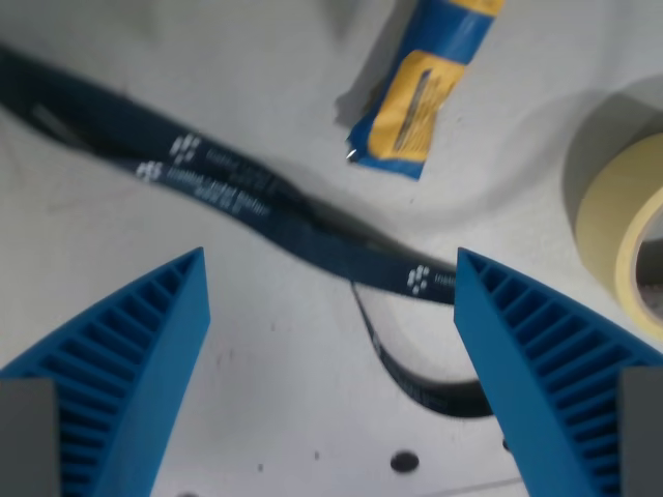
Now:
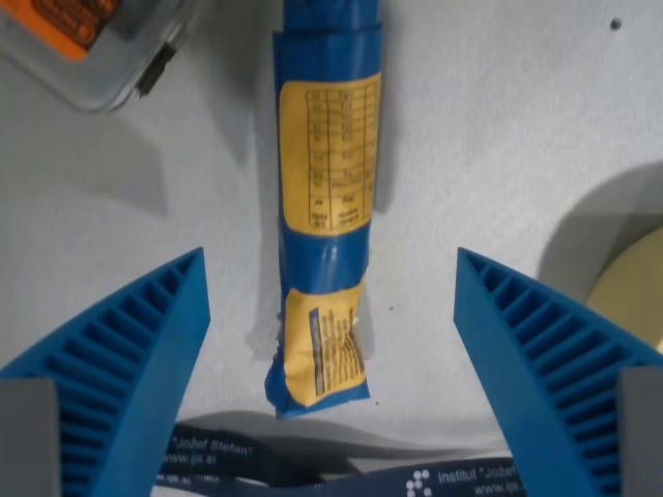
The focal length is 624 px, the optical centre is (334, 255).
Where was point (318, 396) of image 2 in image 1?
[392, 152]
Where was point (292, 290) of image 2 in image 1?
[415, 51]
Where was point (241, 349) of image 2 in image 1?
[329, 108]
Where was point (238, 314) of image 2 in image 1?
[341, 75]
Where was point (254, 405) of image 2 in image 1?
[316, 163]
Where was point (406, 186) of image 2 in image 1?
[518, 17]
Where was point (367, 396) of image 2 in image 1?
[416, 179]
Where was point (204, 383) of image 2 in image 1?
[286, 126]
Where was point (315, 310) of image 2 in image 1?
[429, 70]
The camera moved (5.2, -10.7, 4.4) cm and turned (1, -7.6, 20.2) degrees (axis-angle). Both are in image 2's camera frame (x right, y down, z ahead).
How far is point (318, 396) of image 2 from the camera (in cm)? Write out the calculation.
Match in image 1: (392, 152)
Lens distortion: small
With the camera's turn undone = (392, 152) rotated by (-1, 7.6, -20.2) degrees = (437, 133)
Disparity in y = 133 - 396 = -263 px
Pixels from centre = 133 - 255 = -122 px
Depth = (focal length · move down - pixels from centre · move ahead) / disparity = (624 · (-10.7) - (-122) · 4.4) / (-263) = (-6676.8 - (-536.8)) / (-263) = -6140 / (-263) = 23.3 cm
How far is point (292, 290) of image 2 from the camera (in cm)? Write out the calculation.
Match in image 1: (415, 51)
Lens distortion: small
With the camera's turn undone = (415, 51) rotated by (-1, 7.6, -20.2) degrees = (423, 29)
Disparity in y = 29 - 290 = -261 px
Pixels from centre = 29 - 255 = -226 px
Depth = (focal length · move down - pixels from centre · move ahead) / disparity = (624 · (-10.7) - (-226) · 4.4) / (-261) = (-6676.8 - (-994.4)) / (-261) = -5682.4 / (-261) = 21.8 cm
